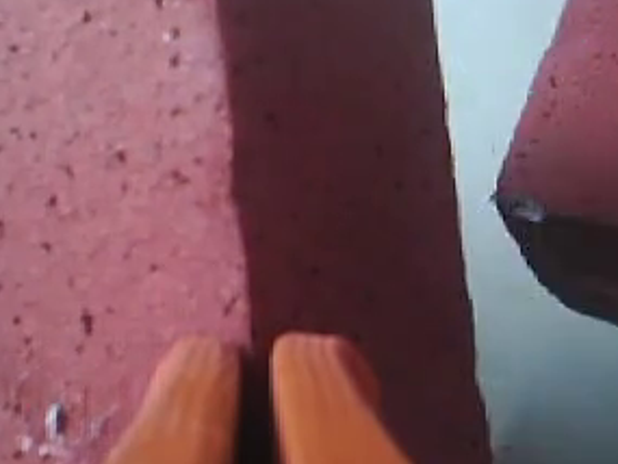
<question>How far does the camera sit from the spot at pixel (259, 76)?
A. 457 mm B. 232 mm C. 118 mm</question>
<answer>C</answer>
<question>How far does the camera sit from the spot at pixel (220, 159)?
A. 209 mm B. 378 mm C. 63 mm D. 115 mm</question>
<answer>D</answer>
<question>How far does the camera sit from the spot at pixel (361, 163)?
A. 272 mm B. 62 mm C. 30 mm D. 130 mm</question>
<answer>D</answer>
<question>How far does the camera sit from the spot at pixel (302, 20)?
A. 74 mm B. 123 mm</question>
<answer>B</answer>
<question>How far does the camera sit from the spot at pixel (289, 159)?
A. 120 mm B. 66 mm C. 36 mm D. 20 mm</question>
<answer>A</answer>
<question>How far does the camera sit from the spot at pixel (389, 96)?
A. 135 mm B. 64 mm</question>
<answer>A</answer>
